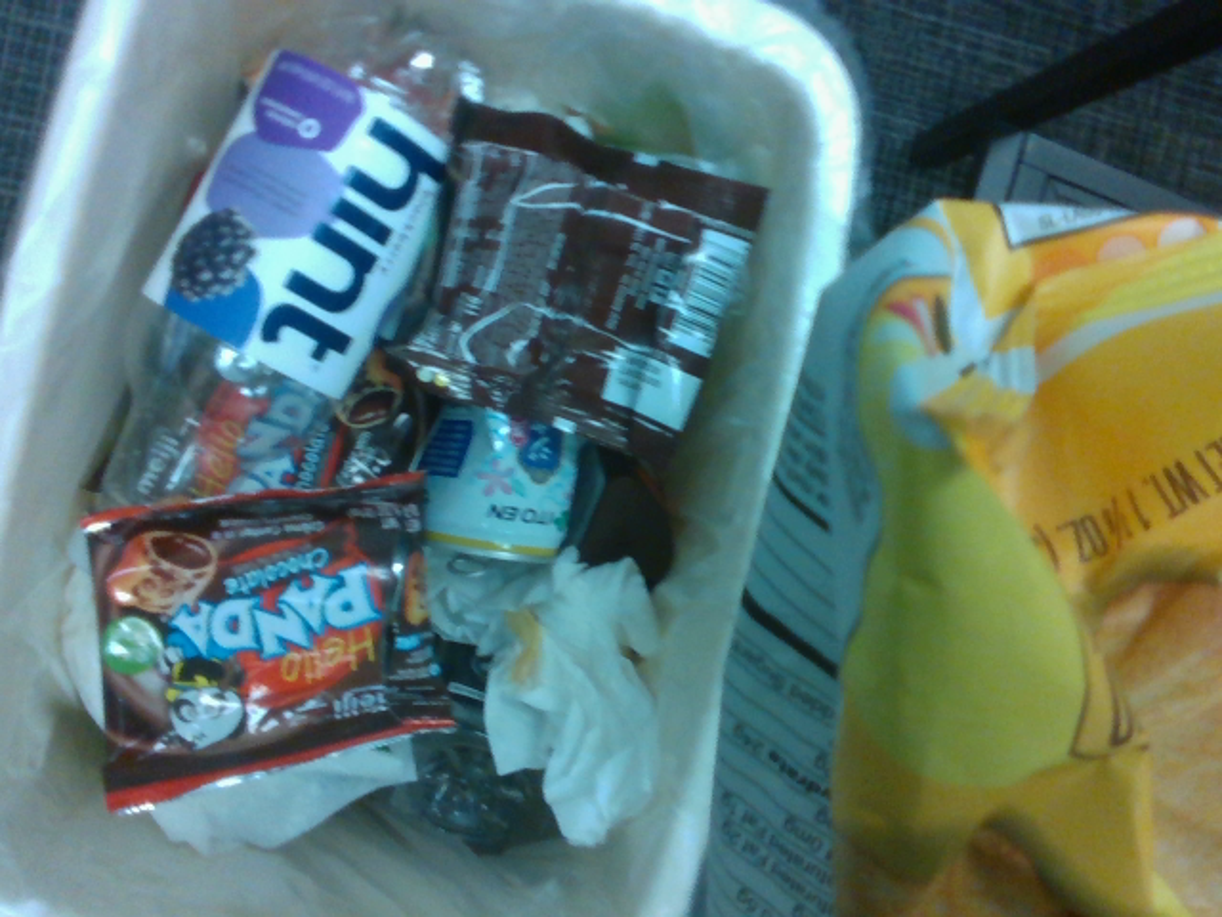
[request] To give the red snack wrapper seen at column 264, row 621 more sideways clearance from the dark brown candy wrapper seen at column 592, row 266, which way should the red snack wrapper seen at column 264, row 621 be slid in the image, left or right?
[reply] Left.
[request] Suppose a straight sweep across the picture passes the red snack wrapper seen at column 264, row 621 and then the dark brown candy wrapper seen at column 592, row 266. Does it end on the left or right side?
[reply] Right.
